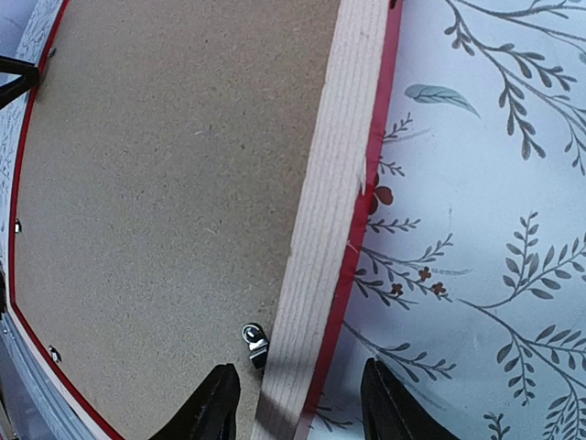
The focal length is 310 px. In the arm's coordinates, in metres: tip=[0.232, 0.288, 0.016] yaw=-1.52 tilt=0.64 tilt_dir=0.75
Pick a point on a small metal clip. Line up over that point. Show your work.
Small metal clip: pixel (253, 334)
Spot straight below the gripper: (299, 378)
Error right in the image ~ -0.018 m
Error up in the image ~ 0.012 m
Image right, in the arm's axes = (cos(yaw), sin(yaw)) = (cos(-1.52), sin(-1.52)) = (0.051, -0.999)
Image up, in the arm's axes = (-sin(yaw), cos(yaw)) = (0.999, 0.051)
Move = error right * image right + error up * image up = -0.018 * (0.051, -0.999) + 0.012 * (0.999, 0.051) = (0.011, 0.019) m
Target = tip + move = (0.232, 0.288) + (0.011, 0.019) = (0.243, 0.307) m
Length of the move = sqrt(0.011**2 + 0.019**2) = 0.022 m
Lined up before moving (within 0.02 m)? 0.022 >= 0.02, so no
